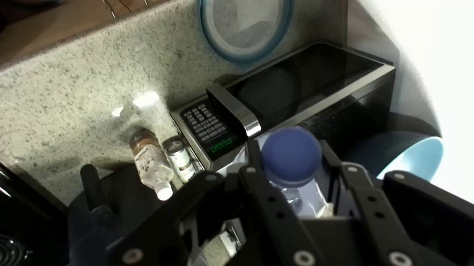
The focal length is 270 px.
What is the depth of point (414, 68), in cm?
62.1
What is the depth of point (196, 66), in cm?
67.8
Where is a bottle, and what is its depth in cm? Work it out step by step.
Position in the image: (155, 171)
Edges: (138, 172), (166, 158)
Apparent size = √((166 − 138)² + (172 − 158)²) = 31 px
Actual size ≈ 6.6 cm
Depth = focal length × actual size / apparent size = 270 × 6.6 / 31 = 57.5 cm
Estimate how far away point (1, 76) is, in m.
0.50
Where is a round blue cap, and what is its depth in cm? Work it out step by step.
Position in the image: (291, 155)
Edges: (288, 128), (296, 186)
Apparent size = √((296 − 288)² + (186 − 128)²) = 59 px
Actual size ≈ 3.3 cm
Depth = focal length × actual size / apparent size = 270 × 3.3 / 59 = 15.1 cm
